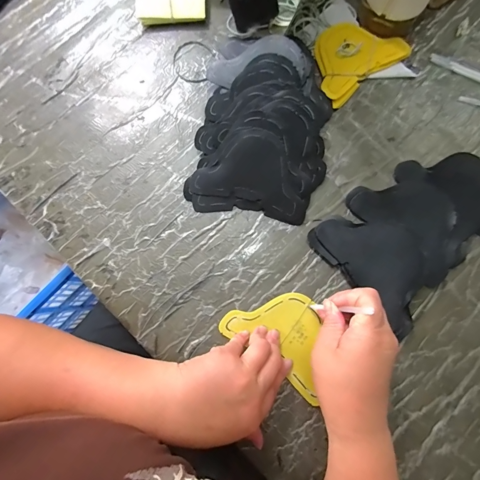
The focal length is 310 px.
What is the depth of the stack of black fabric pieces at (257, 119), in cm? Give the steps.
Opposite edges: (281, 35), (282, 222)
Actual span ≈ 22.6 cm
Apparent span = √((282 − 281)² + (222 − 35)²) = 187 px
Depth = focal length × actual span ÷ apparent span = 310 × 22.6 ÷ 187 = 37.5 cm
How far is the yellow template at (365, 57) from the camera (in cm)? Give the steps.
Opposite edges: (326, 96), (403, 39)
Actual span ≈ 13.0 cm
Apparent span = √((403 − 326)² + (96 − 39)²) = 96 px
Depth = focal length × actual span ÷ apparent span = 310 × 13.0 ÷ 96 = 42.0 cm
